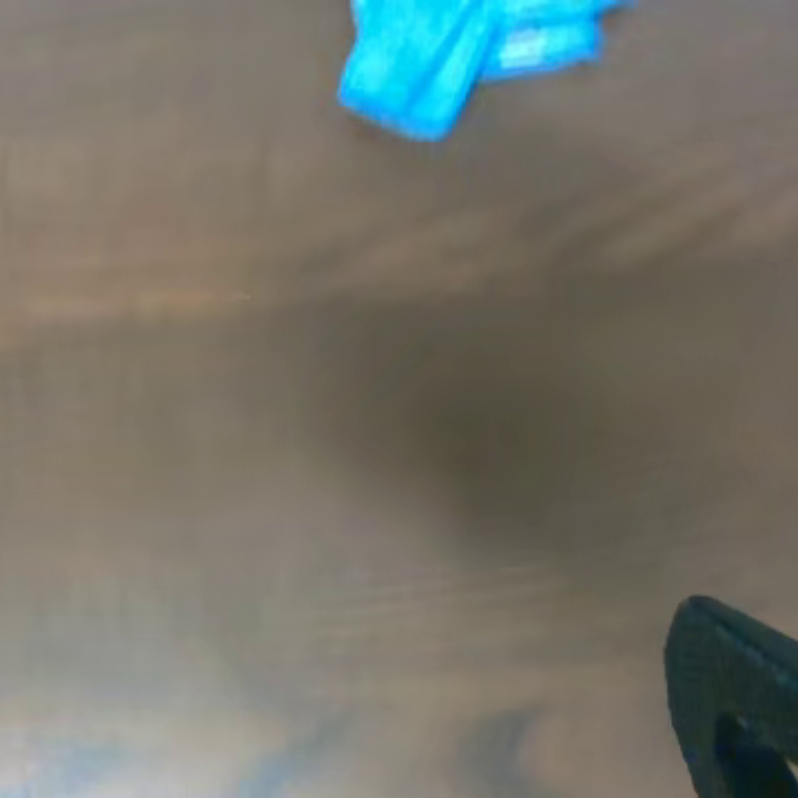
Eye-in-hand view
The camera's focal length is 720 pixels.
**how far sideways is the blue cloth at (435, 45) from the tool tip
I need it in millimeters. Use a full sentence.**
To line the gripper up with the blue cloth at (435, 45), it needs to move 63 mm to the right.

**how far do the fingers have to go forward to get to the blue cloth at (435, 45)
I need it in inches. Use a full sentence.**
The along-axis distance from the fingertips to the blue cloth at (435, 45) works out to 13 in.

